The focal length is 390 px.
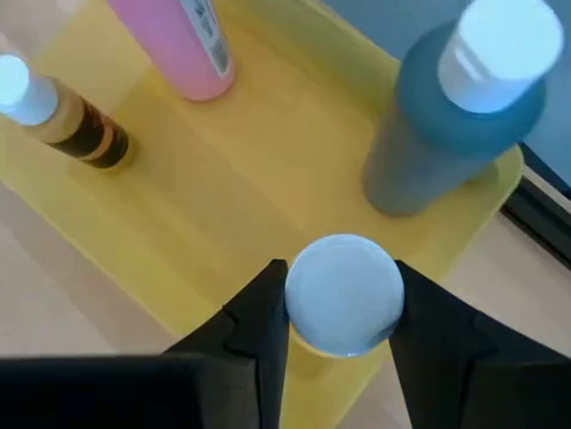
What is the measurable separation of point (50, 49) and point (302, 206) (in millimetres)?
225

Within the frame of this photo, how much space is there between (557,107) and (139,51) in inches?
48.31

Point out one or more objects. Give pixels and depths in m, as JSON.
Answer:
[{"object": "small yellow black-banded bottle", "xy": [62, 119], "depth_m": 0.207}, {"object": "tall pink bottle", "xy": [188, 43], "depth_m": 0.215}, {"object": "grey bottle", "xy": [456, 113], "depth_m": 0.119}]

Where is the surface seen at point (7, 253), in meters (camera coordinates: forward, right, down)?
(0.278, -0.194, 0.027)

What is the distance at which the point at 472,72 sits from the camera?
4.13 inches

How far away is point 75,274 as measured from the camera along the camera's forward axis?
27.1cm

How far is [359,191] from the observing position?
261 millimetres

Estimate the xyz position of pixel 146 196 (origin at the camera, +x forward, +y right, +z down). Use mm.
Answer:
(274, -97, -13)

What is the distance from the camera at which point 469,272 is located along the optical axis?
0.805 feet

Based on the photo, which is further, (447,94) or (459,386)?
(447,94)

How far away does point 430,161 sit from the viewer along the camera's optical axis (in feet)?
0.47

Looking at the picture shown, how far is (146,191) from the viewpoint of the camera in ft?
0.90

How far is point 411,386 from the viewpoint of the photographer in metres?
0.08

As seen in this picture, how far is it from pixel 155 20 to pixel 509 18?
162 millimetres

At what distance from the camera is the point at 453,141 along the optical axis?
4.89 inches

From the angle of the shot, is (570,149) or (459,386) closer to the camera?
(459,386)

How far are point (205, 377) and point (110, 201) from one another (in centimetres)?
26.6

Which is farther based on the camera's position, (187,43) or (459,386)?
(187,43)
